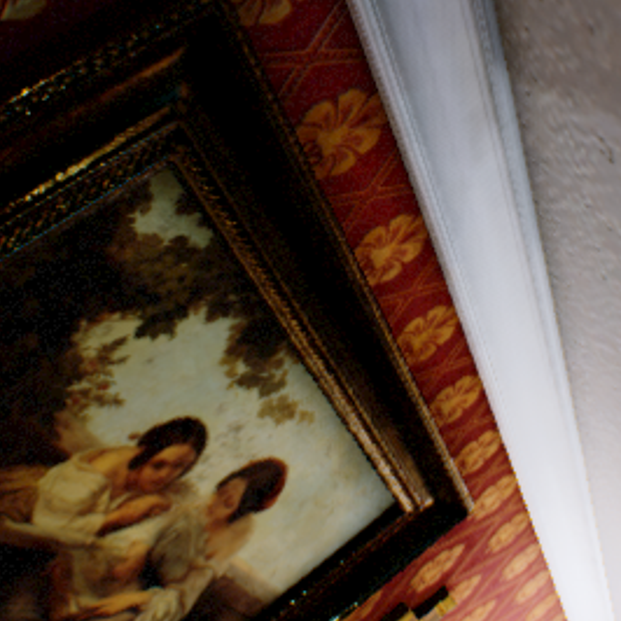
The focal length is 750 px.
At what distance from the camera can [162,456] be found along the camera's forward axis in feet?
5.55

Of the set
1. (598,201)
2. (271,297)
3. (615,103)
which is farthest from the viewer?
(271,297)

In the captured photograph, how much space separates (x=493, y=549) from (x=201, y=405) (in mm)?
1862

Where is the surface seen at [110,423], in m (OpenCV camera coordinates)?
(-0.38, 0.21, 1.56)

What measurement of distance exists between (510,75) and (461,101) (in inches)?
4.3

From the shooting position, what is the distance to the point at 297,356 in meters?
1.66

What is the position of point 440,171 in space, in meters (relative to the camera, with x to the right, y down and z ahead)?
(0.28, -0.30, 1.53)

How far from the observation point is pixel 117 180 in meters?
1.18

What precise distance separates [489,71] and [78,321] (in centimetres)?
86

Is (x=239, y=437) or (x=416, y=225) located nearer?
(x=416, y=225)

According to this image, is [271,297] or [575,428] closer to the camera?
[271,297]

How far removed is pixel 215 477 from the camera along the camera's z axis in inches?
72.0

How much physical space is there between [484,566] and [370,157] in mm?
2185

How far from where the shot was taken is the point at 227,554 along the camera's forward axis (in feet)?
6.73

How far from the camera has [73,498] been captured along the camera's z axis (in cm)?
164

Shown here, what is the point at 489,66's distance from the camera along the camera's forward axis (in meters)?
1.31

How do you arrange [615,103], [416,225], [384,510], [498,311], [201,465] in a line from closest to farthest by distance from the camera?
[615,103]
[416,225]
[201,465]
[498,311]
[384,510]

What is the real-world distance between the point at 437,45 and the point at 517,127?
10.3 inches

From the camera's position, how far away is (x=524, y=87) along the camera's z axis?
1313 mm

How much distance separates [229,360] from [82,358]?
306mm

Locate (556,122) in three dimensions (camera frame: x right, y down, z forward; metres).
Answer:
(0.45, -0.35, 1.29)

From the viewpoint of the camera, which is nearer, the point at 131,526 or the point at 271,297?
the point at 271,297

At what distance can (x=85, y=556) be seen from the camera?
1.77 metres
